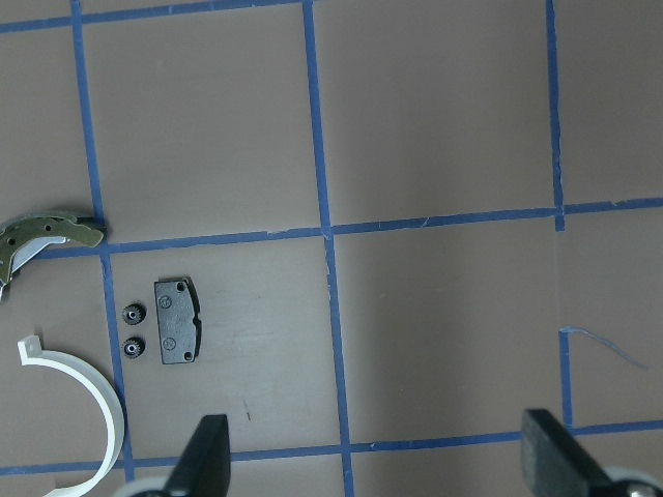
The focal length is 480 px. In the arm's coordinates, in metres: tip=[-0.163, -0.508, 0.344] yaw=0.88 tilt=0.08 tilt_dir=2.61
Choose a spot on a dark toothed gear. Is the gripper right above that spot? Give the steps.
Dark toothed gear: at (135, 313)
Going straight down, the gripper lands at: (353, 293)
Gap right in the picture ≈ -0.232 m
Gap up in the picture ≈ -0.015 m
Picture right, in the arm's axes = (cos(yaw), sin(yaw)) = (cos(0.88), sin(0.88)) = (0.637, 0.771)
Picture up, in the arm's axes = (-sin(yaw), cos(yaw)) = (-0.771, 0.637)
Move = gap right × picture right + gap up × picture up = -0.232 × (0.637, 0.771) + (-0.015) × (-0.771, 0.637) = (-0.136, -0.188) m
New position = tip + move = (-0.163, -0.508) + (-0.136, -0.188) = (-0.299, -0.696) m
Length of the move = √((-0.136)² + (-0.188)²) = 0.232 m
Lined up (within 0.02 m)? 0.232 ≥ 0.02, so no
